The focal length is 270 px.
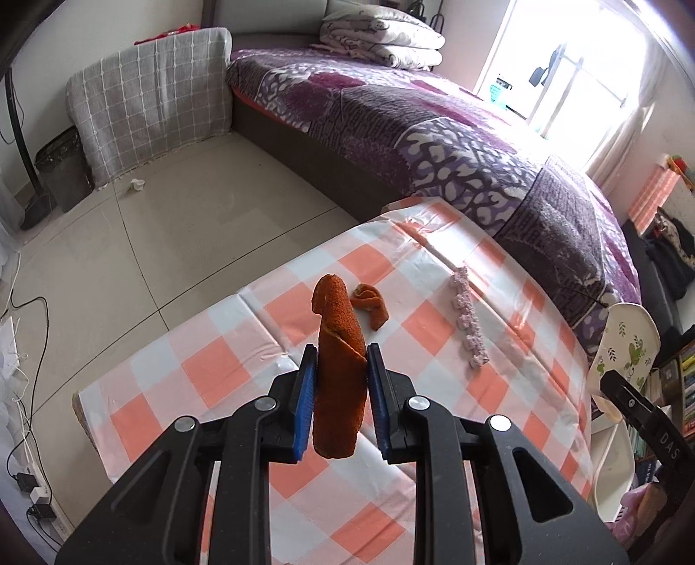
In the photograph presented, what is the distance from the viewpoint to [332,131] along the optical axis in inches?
24.01

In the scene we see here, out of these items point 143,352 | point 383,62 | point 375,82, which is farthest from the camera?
point 383,62

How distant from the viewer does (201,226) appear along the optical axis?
0.66 metres

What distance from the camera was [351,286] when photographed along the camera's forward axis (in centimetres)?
31.9

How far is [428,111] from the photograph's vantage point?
0.57 m

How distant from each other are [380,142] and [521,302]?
1.460ft

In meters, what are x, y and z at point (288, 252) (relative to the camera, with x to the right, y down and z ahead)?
(-0.137, -0.090, 0.671)

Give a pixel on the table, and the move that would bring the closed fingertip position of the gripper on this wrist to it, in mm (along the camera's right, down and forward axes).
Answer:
(226, 374), offset (-113, 50, 105)

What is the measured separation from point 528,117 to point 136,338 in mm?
2840

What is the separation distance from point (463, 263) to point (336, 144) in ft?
1.50

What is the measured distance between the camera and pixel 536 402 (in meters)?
0.28

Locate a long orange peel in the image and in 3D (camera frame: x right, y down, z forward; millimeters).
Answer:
(337,370), at (-2, 34, 108)

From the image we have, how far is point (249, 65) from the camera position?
0.69 metres

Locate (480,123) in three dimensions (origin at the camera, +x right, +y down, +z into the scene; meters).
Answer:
(0.475, -0.565, 0.701)

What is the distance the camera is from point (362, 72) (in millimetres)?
802

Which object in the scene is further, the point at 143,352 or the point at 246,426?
the point at 143,352

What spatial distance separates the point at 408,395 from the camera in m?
0.08

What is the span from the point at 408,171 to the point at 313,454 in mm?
546

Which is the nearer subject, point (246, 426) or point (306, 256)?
point (246, 426)
